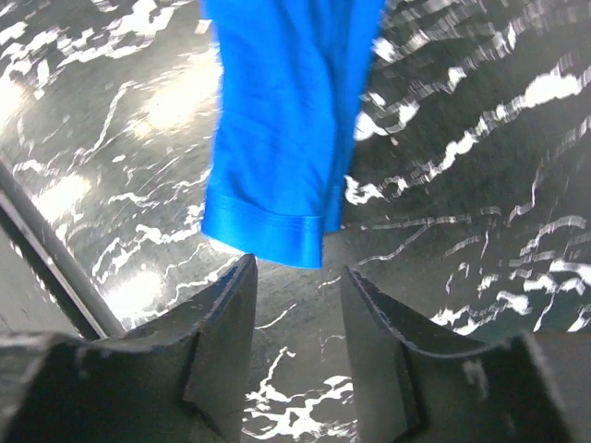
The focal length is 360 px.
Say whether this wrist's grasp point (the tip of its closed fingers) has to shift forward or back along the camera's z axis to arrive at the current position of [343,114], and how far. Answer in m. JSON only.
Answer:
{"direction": "forward", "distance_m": 0.064}

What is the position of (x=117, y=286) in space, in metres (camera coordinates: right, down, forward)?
(-0.151, 0.051, 0.300)

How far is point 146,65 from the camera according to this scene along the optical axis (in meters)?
0.25

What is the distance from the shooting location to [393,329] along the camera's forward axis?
7.9 centimetres

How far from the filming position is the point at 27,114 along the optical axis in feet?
0.90

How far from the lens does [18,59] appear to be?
0.27 meters

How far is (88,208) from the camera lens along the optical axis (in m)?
0.29

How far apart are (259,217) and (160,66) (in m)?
0.13

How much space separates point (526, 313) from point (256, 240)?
0.19 metres

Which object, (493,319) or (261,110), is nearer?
(261,110)

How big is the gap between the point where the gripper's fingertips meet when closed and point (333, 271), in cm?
11.6

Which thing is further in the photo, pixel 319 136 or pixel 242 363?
pixel 319 136

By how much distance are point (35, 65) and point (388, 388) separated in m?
0.33

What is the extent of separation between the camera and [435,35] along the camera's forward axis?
0.21 m

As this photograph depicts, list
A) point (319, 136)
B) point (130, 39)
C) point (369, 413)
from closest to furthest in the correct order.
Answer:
point (369, 413), point (319, 136), point (130, 39)

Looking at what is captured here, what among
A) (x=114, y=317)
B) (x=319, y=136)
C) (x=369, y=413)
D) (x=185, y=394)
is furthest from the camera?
(x=114, y=317)

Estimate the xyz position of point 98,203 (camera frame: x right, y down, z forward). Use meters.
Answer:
(-0.158, -0.017, 0.283)

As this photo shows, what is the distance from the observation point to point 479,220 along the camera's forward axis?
23.4cm

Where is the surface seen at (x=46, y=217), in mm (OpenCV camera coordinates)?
(-209, -7, 296)

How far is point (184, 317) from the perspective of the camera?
0.288 ft

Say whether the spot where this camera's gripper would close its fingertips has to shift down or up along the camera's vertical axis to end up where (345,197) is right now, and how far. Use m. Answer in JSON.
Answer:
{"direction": "up", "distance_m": 0.039}

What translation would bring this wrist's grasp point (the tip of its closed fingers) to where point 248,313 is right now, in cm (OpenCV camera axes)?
(-1.5, 1.0, -2.9)

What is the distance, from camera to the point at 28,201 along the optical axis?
0.969 feet

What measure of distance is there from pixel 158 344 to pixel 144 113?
9.22 inches

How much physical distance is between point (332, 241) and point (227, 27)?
0.15 meters

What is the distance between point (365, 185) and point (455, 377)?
0.674 feet

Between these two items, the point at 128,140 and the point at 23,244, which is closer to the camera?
the point at 128,140
